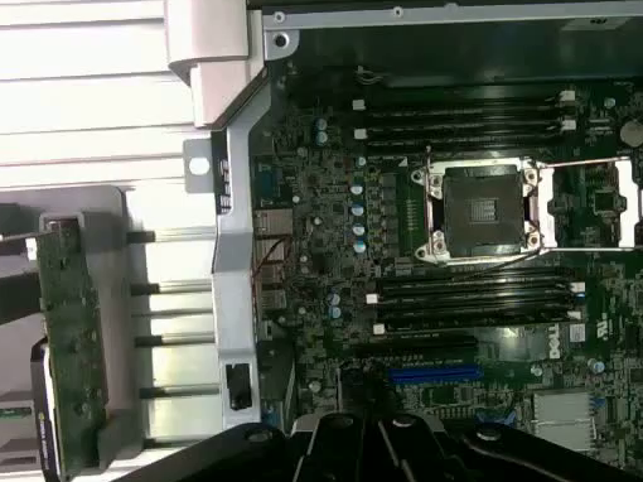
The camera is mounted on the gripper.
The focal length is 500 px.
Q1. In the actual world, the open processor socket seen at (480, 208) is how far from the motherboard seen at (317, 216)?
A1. ~11.9 centimetres

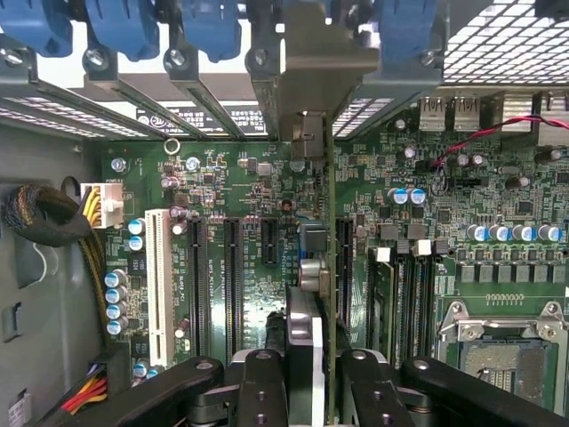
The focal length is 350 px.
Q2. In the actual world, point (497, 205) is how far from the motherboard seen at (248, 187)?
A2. ~14.1 centimetres

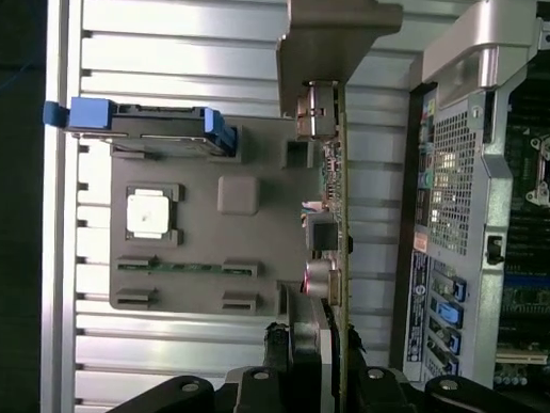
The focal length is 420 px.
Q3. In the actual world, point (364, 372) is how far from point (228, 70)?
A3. ~39.4 centimetres

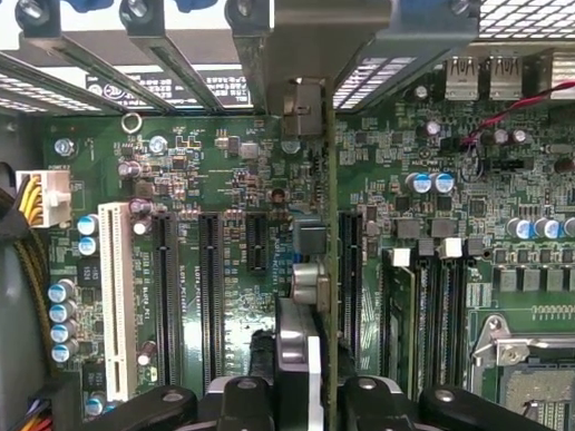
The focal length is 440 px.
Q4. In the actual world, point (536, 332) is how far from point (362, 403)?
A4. ~14.8 centimetres

